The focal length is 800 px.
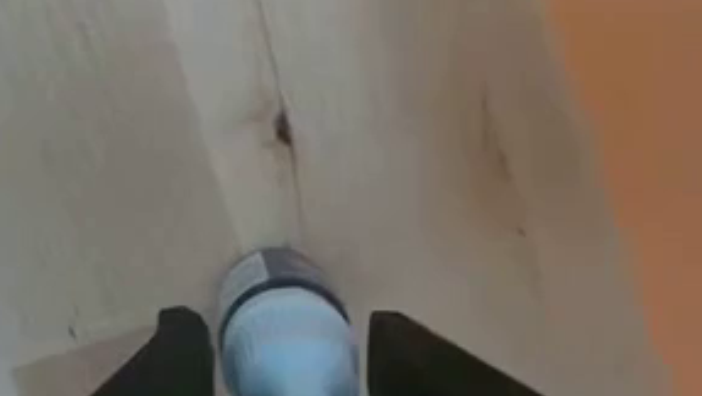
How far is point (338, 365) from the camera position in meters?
0.10

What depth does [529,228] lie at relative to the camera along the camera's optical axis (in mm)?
137

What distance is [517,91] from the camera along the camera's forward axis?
0.13 m

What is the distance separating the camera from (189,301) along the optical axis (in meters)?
0.13

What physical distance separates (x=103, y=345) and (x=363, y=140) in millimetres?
55

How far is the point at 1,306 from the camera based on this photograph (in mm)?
125

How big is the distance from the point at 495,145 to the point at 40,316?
80 mm

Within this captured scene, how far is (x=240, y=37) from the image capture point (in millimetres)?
125

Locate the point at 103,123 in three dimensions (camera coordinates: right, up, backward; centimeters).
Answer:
(-4.0, 1.2, -12.3)

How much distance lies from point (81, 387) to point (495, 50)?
0.288ft

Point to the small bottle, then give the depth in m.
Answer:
(287, 353), 0.099 m

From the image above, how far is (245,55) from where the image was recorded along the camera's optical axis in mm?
126

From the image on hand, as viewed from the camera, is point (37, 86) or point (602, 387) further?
point (602, 387)

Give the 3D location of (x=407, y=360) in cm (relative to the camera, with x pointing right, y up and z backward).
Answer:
(0.6, -1.8, -9.0)

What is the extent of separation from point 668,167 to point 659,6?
26 mm

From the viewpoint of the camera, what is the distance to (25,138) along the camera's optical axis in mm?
122

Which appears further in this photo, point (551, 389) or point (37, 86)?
point (551, 389)
